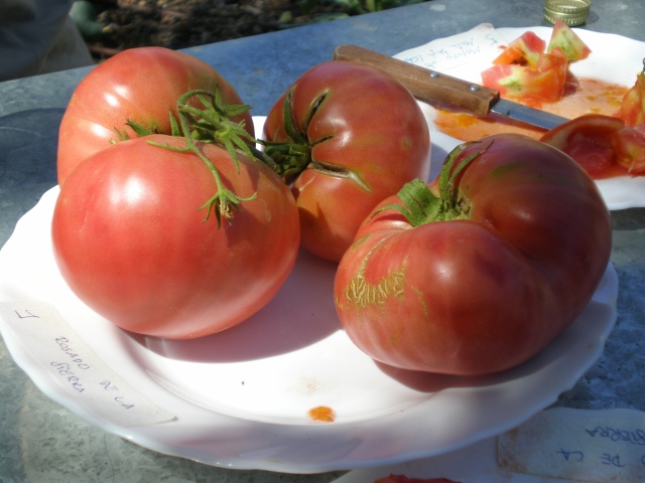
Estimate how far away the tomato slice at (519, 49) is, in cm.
47.4
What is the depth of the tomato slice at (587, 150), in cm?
36.6
